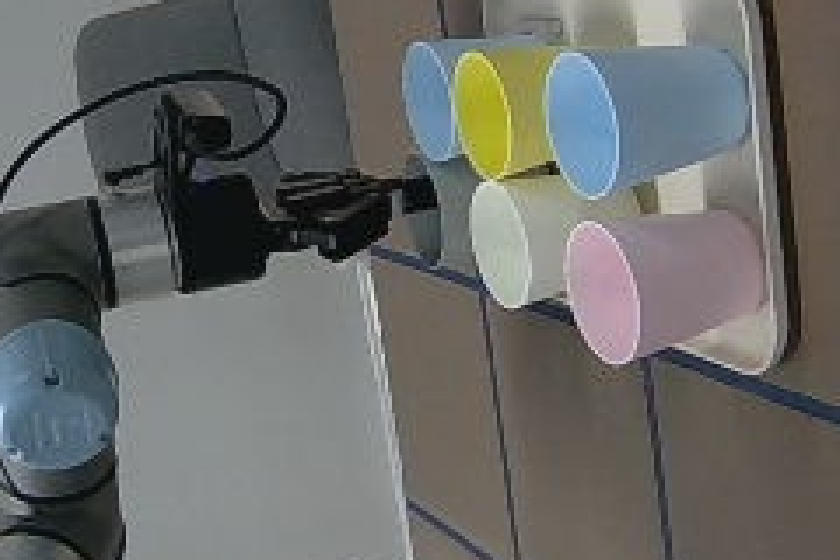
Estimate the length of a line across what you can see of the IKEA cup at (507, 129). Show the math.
Physical size ≈ 7.3 cm
Edge pixels: (507, 47), (507, 176)
Size in the image = 176 − 47 = 129 px
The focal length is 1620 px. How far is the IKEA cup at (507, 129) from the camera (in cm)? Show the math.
Distance = focal length × physical size ÷ size in the image = 1620 × 7.3 ÷ 129 = 91.7 cm
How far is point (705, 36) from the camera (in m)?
0.848
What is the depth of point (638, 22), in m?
0.909
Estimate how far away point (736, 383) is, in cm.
90.1
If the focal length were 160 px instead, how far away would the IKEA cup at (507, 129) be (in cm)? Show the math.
Distance = focal length × physical size ÷ size in the image = 160 × 7.3 ÷ 129 = 9.1 cm
